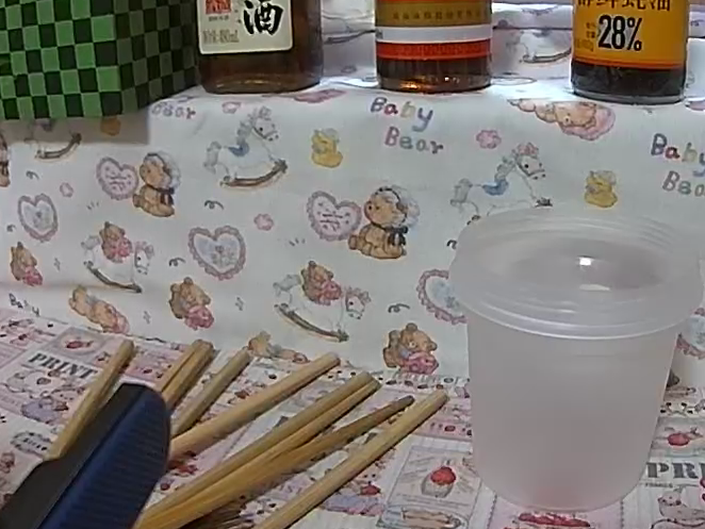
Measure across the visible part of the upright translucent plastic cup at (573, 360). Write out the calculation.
Real size ≈ 7.5 cm
Edges: (467, 342), (668, 377)
Size in pixels = sqrt((668 - 467)^2 + (377 - 342)^2) = 204 px
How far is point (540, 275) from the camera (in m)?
0.23
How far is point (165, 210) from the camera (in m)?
0.34
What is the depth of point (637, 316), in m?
0.20
